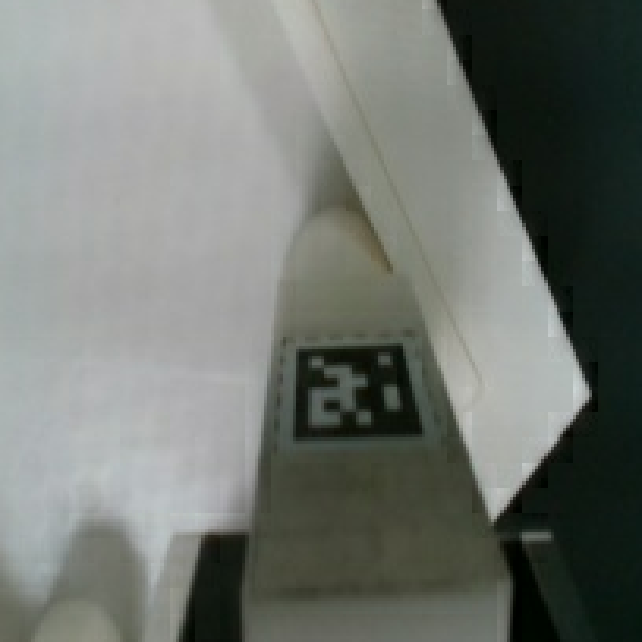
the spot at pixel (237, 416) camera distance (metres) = 0.155
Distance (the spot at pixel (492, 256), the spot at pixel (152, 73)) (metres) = 0.092
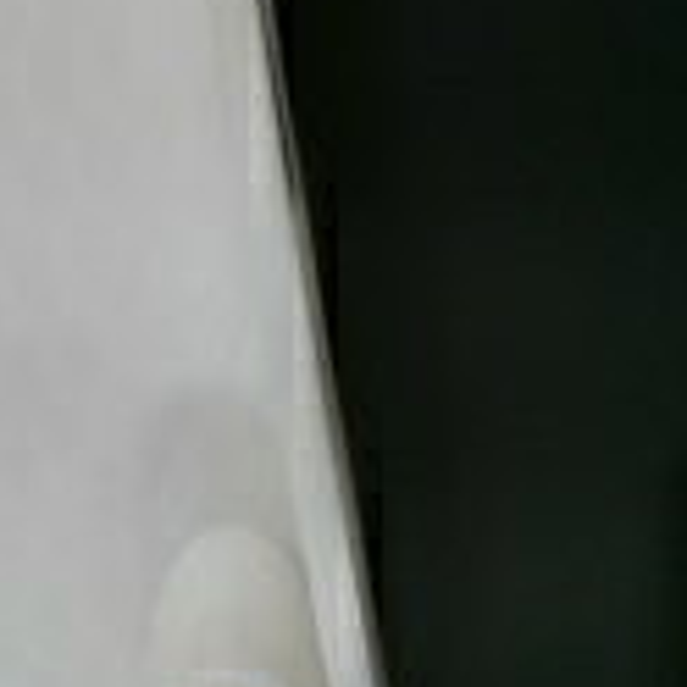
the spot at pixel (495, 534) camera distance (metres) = 0.161
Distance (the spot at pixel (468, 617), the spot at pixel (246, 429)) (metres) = 0.046
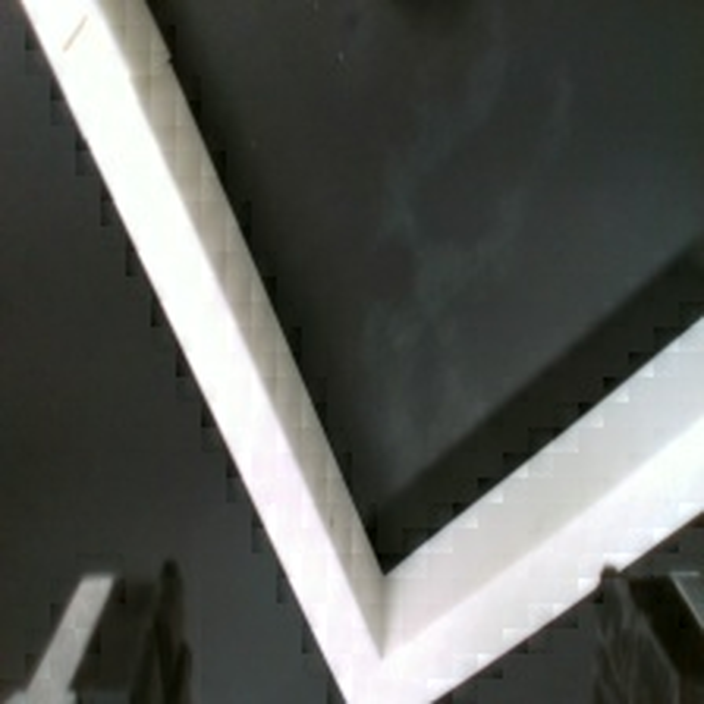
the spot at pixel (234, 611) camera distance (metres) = 0.238
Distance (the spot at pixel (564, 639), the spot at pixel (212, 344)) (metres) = 0.173
